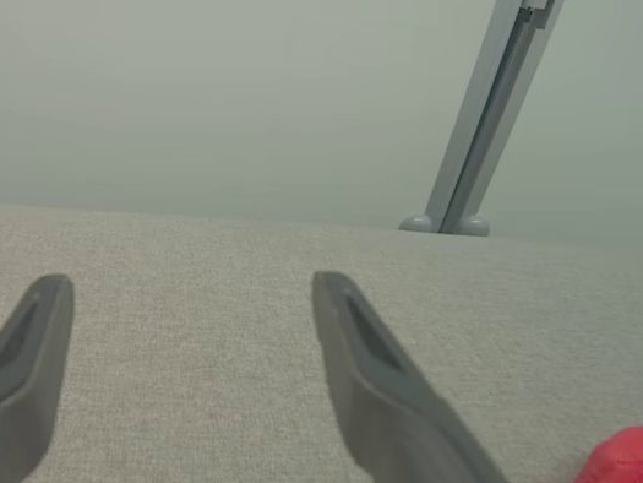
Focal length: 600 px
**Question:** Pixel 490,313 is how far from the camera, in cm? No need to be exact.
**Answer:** The z-distance from the camera to pixel 490,313 is 36 cm.

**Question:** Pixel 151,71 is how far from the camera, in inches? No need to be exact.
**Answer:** From the lens, pixel 151,71 is about 24 in away.

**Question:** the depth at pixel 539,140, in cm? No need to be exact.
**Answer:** The z-distance from the camera to pixel 539,140 is 77 cm.

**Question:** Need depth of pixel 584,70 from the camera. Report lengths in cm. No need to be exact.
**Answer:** Pixel 584,70 is at a depth of 73 cm.

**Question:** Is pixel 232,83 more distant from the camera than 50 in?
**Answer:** no

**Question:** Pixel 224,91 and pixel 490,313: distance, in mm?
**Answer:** The distance of pixel 224,91 from pixel 490,313 is about 389 mm.

